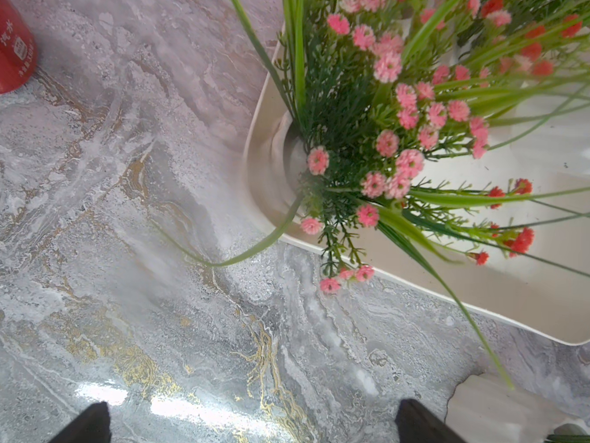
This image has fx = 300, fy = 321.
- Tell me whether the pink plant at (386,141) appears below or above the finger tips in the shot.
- In the shot, the pink plant at (386,141) is above the finger tips.
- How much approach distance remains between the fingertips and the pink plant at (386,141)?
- Close to 0.073 metres.
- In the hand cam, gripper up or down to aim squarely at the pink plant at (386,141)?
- Move up in the image.
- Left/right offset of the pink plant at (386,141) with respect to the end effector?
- From here, 0.057 metres right.
